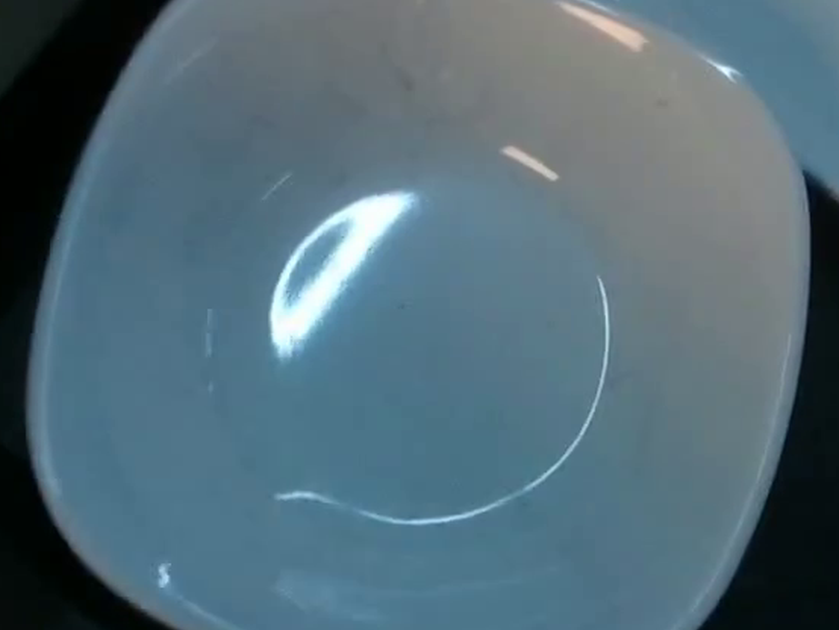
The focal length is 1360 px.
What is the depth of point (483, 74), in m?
0.255
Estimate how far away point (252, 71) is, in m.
0.240
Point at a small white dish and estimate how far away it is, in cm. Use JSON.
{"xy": [415, 364], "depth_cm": 25.5}
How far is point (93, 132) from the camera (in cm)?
22.9
